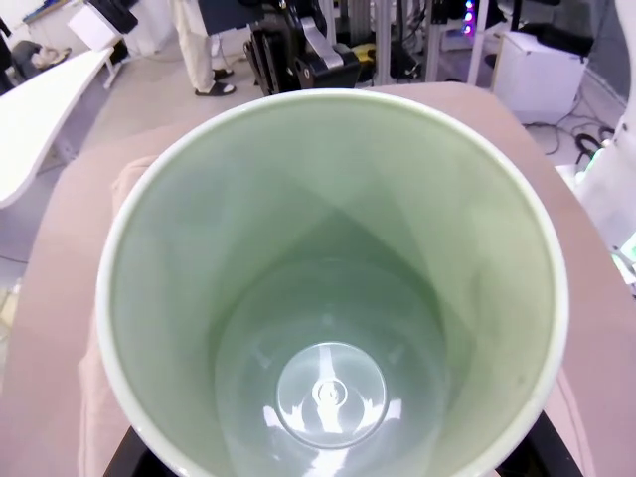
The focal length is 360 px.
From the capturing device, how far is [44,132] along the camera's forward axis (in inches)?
20.85

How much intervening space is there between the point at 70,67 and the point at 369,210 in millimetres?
1009

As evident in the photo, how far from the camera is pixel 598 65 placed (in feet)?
6.745

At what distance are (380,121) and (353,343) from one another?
10.4cm

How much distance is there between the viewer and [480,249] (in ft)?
0.347

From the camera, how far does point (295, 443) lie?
14.7 centimetres

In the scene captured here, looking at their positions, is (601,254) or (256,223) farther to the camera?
(601,254)

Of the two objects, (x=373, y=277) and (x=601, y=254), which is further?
(x=601, y=254)

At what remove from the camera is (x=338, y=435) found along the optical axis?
0.149 metres

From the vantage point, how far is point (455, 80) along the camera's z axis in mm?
2071

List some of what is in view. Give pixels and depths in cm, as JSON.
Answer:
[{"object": "green tumbler", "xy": [334, 288], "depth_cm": 16.2}]

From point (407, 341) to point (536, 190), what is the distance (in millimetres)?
261

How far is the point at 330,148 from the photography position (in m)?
0.121

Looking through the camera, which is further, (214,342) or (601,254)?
(601,254)

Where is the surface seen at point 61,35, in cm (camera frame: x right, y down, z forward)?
(-266.3, -217.8, 259.4)

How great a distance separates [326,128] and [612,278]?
0.306 metres

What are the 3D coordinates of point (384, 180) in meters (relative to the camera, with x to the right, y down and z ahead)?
(0.024, -0.023, 0.125)

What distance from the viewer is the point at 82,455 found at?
19.7cm
